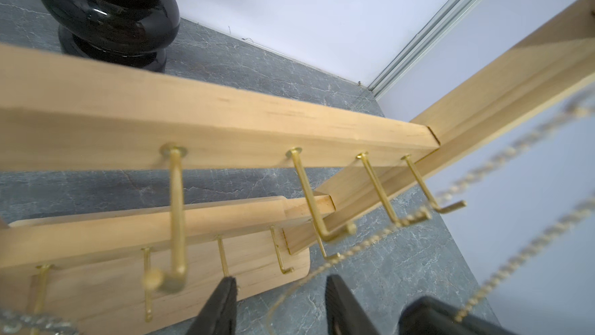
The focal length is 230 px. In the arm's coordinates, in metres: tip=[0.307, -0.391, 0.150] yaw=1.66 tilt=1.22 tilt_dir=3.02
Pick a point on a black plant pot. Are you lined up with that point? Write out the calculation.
Black plant pot: pixel (111, 4)
Where the gripper would land if lowered vertically: (196, 324)
Error right in the picture ≈ -0.134 m
Error up in the picture ≈ 0.180 m
Picture right, in the arm's axes = (cos(yaw), sin(yaw)) = (cos(1.66), sin(1.66)) = (-0.089, 0.996)
Picture up, in the arm's axes = (-sin(yaw), cos(yaw)) = (-0.996, -0.089)
Move = error right × picture right + error up × picture up = -0.134 × (-0.089, 0.996) + 0.180 × (-0.996, -0.089) = (-0.167, -0.149) m
New position = tip + move = (0.307, -0.391) + (-0.167, -0.149) = (0.140, -0.540) m
Distance to move = √((-0.167)² + (-0.149)²) = 0.224 m
Lined up (within 0.02 m)? 0.224 ≥ 0.02, so no
